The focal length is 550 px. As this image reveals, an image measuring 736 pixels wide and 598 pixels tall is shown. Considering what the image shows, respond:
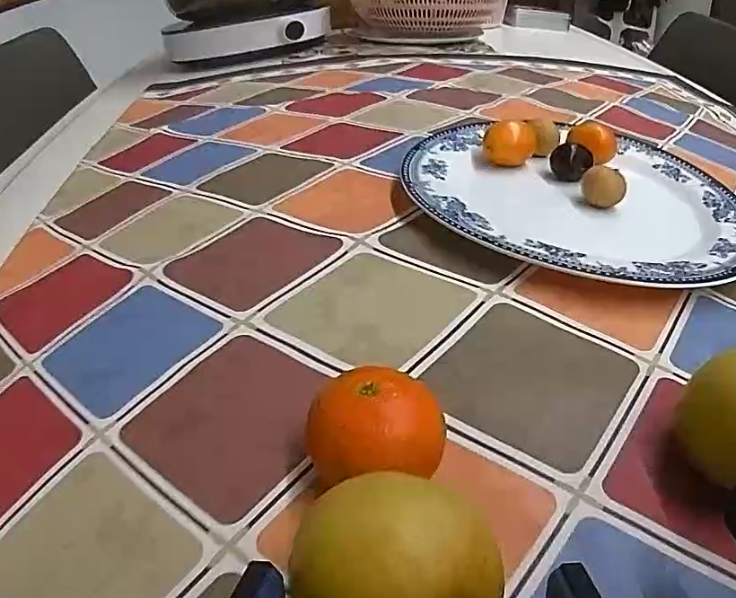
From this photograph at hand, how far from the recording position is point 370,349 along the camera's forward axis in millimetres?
211

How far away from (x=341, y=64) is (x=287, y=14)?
0.130m

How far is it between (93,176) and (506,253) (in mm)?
336

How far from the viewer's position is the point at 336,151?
38.1cm

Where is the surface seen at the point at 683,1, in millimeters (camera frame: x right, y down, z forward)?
(1103, -1207, 1617)

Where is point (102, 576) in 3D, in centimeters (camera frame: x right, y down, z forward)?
(-8.3, 7.8, 13.8)

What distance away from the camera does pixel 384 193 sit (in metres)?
0.320

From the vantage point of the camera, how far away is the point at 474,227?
0.845 ft

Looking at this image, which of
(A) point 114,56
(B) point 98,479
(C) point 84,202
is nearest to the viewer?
(B) point 98,479

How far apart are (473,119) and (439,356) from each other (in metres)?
0.292

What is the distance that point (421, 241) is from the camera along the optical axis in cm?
27.4

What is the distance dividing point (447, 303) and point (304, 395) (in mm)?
75

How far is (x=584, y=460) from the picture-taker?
0.163m

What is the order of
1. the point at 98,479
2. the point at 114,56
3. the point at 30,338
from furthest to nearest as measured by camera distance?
the point at 114,56 > the point at 30,338 > the point at 98,479

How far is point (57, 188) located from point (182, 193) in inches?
5.70

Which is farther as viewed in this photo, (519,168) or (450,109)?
(450,109)

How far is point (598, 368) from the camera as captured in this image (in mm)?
198

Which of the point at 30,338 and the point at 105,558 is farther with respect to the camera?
the point at 30,338

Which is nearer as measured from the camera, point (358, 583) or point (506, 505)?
point (358, 583)

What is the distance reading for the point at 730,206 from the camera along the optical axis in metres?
0.294

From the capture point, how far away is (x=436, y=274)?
25.1cm

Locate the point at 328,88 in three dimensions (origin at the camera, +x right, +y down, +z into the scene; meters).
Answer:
(-0.042, -0.215, 0.531)

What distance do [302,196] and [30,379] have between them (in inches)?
7.16
